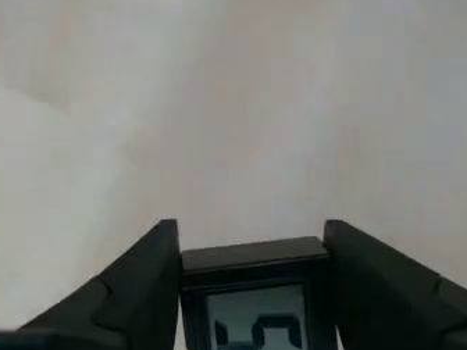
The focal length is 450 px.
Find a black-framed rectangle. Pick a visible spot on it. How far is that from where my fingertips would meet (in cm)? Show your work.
Where the fingertips would meet: pixel (249, 236), depth ~ 11.0 cm
Black-framed rectangle: pixel (274, 271), depth ~ 9.2 cm
Forward = object depth - fingertip depth = 9.2 - 11.0 = -1.8 cm
Right of the fingertips ~ 0.4 cm
Down from the fingertips ~ 0.4 cm
Total distance = sqrt(forward**2 + right**2 + down**2) = sqrt((-1.8)**2 + 0.4**2 + 0.4**2) = 1.9 cm
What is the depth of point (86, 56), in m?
0.210
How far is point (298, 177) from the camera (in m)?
0.184
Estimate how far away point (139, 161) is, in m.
0.197
